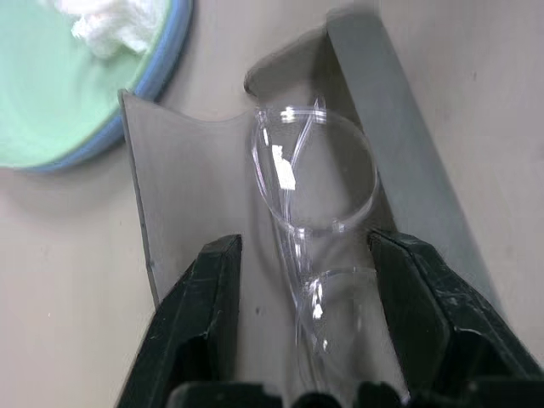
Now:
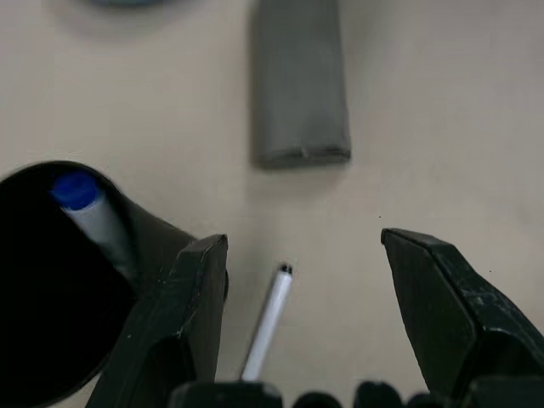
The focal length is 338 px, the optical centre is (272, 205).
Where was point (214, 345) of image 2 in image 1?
on the gripper
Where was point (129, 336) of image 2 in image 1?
on the gripper
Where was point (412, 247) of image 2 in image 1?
on the gripper
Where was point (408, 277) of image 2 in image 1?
on the gripper
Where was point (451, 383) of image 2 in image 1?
on the gripper
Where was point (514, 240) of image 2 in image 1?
out of view
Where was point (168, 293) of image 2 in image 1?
on the gripper
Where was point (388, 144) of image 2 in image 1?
out of view
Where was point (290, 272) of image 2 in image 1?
out of view
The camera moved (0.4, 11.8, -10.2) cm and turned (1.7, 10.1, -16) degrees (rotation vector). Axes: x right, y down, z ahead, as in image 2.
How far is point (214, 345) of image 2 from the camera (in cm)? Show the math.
Match in image 1: it moves with the camera, so can't triangulate
Depth ≈ 7.8 cm
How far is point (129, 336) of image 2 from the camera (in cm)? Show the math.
Match in image 1: it moves with the camera, so can't triangulate
Depth ≈ 5.9 cm
